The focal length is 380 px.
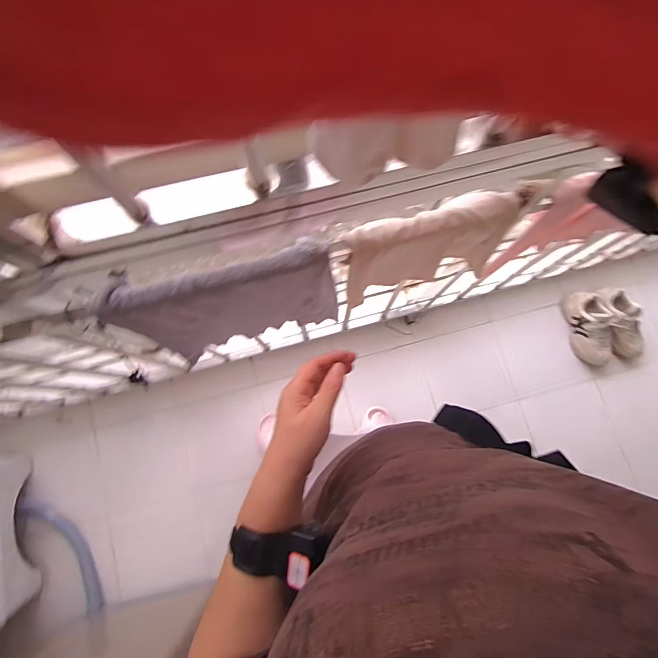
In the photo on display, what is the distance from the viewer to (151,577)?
1328 millimetres

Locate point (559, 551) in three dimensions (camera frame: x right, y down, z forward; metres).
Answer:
(0.119, 0.115, 0.198)

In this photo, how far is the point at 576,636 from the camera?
169mm

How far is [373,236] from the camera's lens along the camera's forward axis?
0.578m

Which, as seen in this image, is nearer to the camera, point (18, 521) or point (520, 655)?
point (520, 655)

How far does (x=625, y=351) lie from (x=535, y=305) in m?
0.345

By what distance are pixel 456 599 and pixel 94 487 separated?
147.8 centimetres

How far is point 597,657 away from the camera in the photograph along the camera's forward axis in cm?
16.1

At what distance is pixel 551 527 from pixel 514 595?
0.140 feet

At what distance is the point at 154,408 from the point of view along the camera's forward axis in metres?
1.361

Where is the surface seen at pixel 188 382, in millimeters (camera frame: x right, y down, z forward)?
(-509, 194, 1392)

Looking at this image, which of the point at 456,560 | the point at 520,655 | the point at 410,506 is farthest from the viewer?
the point at 410,506

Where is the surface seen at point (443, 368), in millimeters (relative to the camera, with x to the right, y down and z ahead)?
(435, 152, 1457)

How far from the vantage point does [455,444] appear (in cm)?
41.4

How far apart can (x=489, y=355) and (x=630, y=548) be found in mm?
1331

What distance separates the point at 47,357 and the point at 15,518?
0.596 meters

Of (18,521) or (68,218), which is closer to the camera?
(68,218)

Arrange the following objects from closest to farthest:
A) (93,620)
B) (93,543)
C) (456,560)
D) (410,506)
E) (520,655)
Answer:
(520,655)
(456,560)
(410,506)
(93,620)
(93,543)

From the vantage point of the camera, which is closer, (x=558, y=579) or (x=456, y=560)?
(x=558, y=579)

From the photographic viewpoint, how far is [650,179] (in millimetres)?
295

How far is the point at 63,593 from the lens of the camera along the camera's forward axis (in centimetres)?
120.5

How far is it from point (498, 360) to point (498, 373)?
0.048 meters

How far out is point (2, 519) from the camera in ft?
3.706
